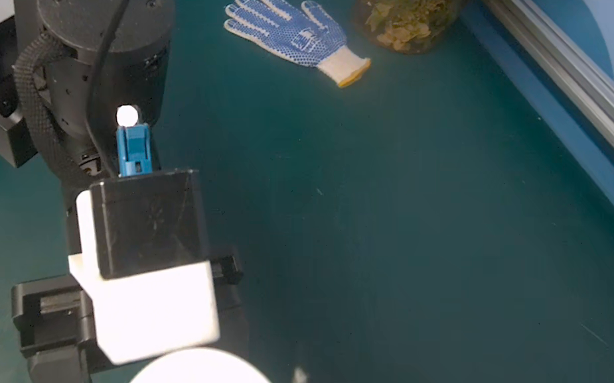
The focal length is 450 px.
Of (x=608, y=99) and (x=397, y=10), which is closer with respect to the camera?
(x=608, y=99)

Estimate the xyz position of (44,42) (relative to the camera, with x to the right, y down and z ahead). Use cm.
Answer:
(-10.9, -5.8, 16.3)

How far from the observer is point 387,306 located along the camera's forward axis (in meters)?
0.471

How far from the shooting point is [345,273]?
1.569 ft

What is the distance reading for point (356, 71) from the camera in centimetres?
65.2

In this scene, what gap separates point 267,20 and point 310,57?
93 millimetres

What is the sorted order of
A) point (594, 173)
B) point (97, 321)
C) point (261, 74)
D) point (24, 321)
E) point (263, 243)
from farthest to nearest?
point (594, 173), point (261, 74), point (263, 243), point (24, 321), point (97, 321)

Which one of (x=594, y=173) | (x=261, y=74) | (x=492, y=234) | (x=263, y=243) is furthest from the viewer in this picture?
(x=594, y=173)

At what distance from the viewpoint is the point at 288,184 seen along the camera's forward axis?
0.519m

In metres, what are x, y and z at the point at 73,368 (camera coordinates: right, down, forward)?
(-0.092, 0.066, 0.163)

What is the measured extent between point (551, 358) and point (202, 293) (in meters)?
0.454

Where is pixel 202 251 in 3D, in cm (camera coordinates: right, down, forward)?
(-3.1, 1.6, 12.8)

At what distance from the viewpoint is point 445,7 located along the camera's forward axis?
67.1 centimetres

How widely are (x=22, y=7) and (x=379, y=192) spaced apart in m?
0.436

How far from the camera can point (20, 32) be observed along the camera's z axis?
17.6 cm

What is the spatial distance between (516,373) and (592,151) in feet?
1.010

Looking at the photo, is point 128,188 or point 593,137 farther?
point 593,137

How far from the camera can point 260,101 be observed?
583mm

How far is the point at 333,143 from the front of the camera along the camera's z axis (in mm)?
575

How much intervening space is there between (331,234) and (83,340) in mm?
351

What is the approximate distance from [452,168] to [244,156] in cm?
25.3

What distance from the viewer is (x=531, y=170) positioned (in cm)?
64.1
